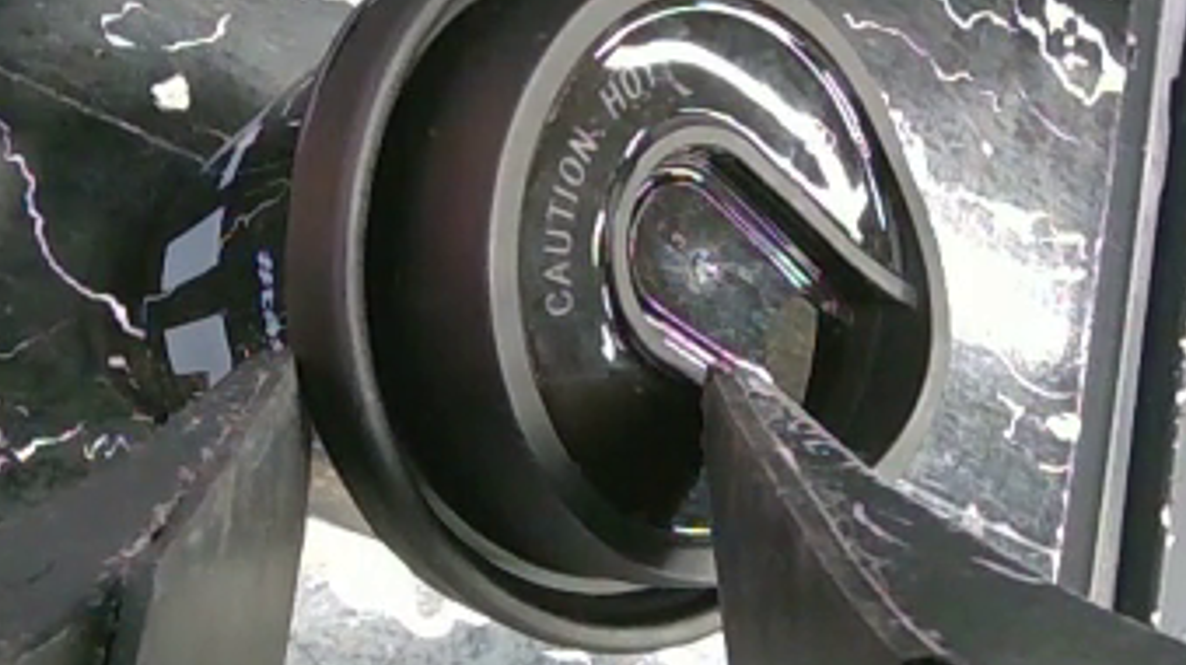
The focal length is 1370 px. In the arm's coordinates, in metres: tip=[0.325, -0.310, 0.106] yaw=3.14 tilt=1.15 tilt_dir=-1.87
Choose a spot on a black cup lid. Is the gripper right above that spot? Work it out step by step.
Black cup lid: pixel (613, 316)
Spot straight below the gripper: (512, 399)
Error right in the image ≈ 0.006 m
Error up in the image ≈ 0.009 m
Image right, in the arm's axes = (cos(yaw), sin(yaw)) = (cos(3.14), sin(3.14)) = (-1.000, 0.002)
Image up, in the arm's axes = (-sin(yaw), cos(yaw)) = (-0.002, -1.000)
Move = error right × image right + error up × image up = 0.006 × (-1.000, 0.002) + 0.009 × (-0.002, -1.000) = (-0.006, -0.009) m
Target = tip + move = (0.325, -0.310) + (-0.006, -0.009) = (0.319, -0.319) m
Length of the move = √((-0.006)² + (-0.009)²) = 0.011 m
Lined up (within 0.02 m)? 0.011 < 0.02, so yes
